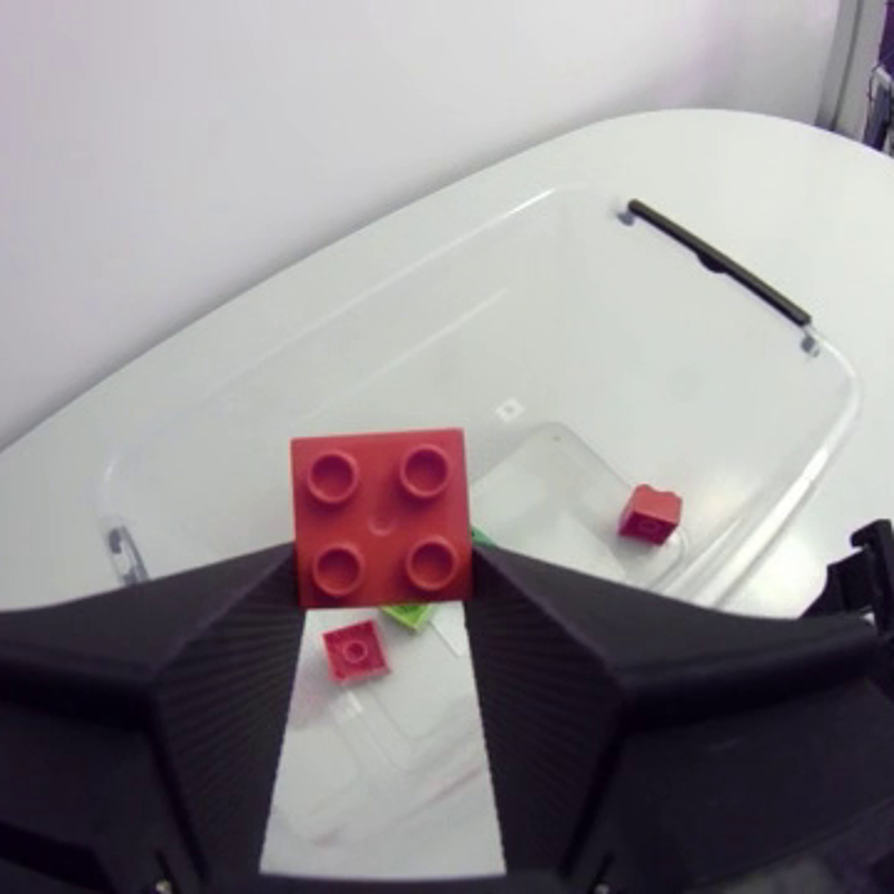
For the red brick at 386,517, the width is 32 mm.
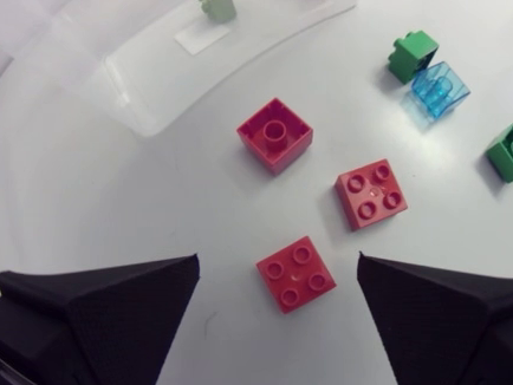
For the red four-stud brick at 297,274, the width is 32 mm.
